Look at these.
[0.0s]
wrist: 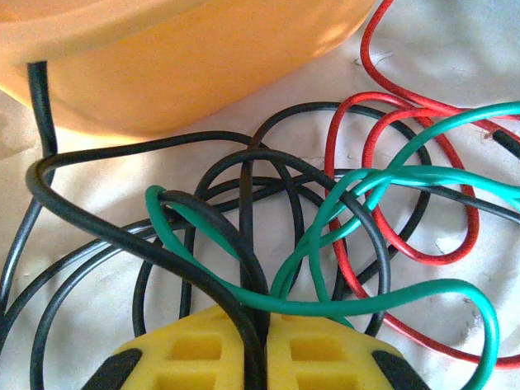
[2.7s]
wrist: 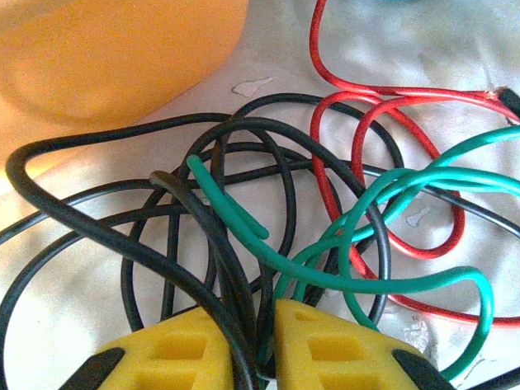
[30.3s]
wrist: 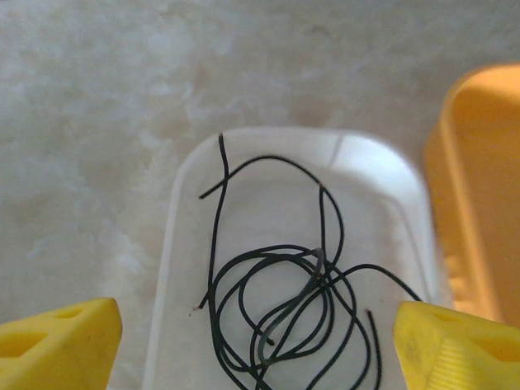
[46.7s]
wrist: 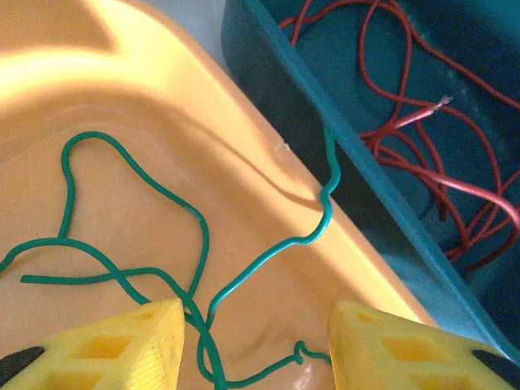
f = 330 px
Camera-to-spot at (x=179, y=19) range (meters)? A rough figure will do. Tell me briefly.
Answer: Depth: 0.18 meters.
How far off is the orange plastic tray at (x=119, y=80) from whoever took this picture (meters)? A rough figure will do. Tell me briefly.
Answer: Depth: 0.13 meters.
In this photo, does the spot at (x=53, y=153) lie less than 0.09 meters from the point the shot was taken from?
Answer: No.
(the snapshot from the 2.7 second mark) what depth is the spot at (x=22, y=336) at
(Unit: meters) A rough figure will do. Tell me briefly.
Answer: 0.09 meters, roughly.
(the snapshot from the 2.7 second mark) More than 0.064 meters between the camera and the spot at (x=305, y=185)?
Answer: Yes.
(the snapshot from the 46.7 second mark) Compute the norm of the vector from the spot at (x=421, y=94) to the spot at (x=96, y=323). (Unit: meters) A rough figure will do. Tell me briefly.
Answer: Approximately 0.22 meters.
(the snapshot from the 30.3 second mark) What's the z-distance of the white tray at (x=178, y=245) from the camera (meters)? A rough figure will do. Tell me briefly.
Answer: Somewhere near 0.27 meters.
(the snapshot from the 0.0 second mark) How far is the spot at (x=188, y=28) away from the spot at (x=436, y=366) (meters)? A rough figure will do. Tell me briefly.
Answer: Somewhere around 0.12 meters.
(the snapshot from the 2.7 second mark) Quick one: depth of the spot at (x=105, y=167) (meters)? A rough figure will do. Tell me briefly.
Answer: 0.11 meters or so.
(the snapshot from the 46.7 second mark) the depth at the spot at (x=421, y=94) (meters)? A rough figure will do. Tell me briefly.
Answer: Depth: 0.22 meters.
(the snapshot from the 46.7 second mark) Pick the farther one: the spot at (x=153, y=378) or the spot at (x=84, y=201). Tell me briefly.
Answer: the spot at (x=84, y=201)
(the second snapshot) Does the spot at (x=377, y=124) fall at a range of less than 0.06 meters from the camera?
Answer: No.
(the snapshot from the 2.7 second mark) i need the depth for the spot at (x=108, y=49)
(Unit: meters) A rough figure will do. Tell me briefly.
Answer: 0.08 meters.
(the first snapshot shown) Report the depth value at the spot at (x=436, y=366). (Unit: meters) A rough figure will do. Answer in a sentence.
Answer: I'd estimate 0.10 meters.
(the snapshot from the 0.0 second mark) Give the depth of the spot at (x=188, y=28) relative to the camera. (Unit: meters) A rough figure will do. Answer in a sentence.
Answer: I'd estimate 0.08 meters.
